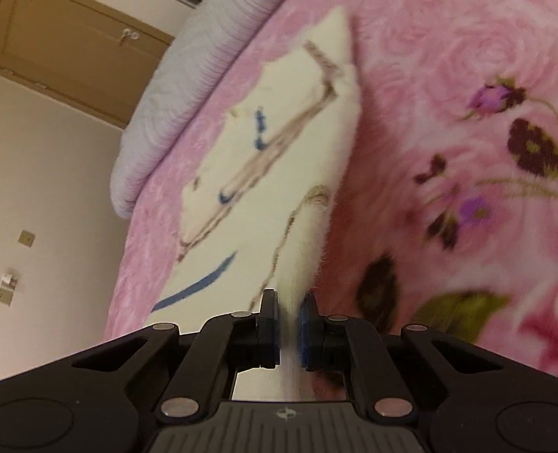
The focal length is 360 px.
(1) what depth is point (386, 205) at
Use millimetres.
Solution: About 265 mm.
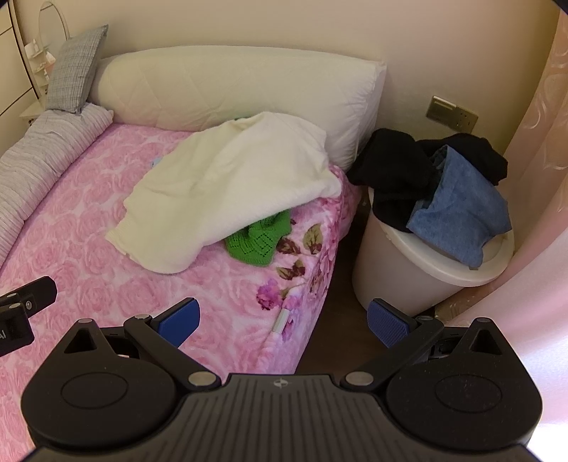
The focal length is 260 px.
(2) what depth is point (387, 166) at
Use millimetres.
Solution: About 543 mm.
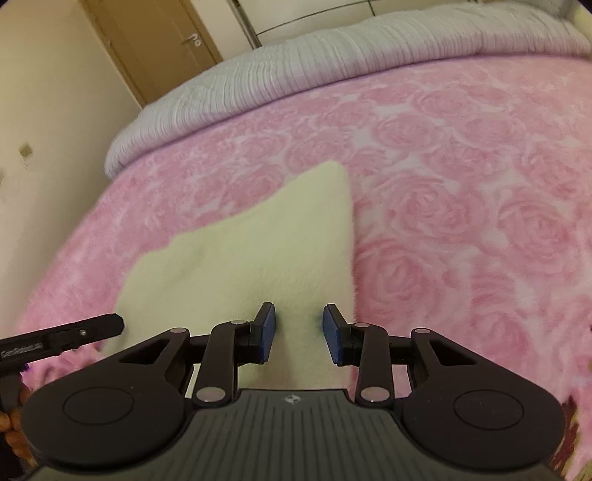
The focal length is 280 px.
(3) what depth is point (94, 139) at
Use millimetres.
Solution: About 1541 mm.
